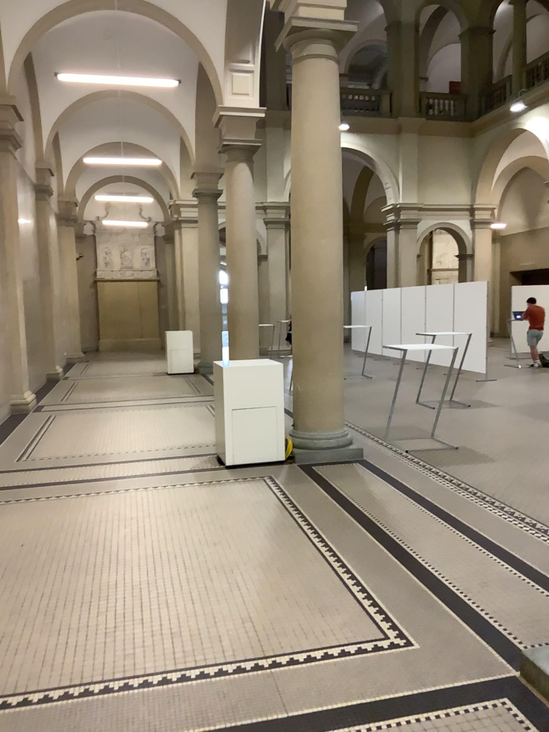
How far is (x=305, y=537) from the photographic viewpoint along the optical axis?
4074mm

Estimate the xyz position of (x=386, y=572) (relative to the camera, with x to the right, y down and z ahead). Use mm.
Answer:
(652, 1237, 3535)

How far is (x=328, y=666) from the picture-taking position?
264 centimetres

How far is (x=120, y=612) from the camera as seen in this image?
3.13 metres

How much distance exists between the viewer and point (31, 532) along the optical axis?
13.9 feet

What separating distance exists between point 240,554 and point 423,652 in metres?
1.41

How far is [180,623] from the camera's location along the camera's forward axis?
301cm

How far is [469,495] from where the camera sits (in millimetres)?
4820

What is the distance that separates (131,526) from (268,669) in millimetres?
1962

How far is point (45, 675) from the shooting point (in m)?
2.63

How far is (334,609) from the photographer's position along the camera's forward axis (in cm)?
313

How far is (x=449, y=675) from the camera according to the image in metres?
2.55

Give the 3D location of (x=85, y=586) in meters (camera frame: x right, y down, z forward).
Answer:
(-1.05, 1.28, 3.42)

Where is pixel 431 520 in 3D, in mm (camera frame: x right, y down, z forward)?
(1114, 1142, 4297)
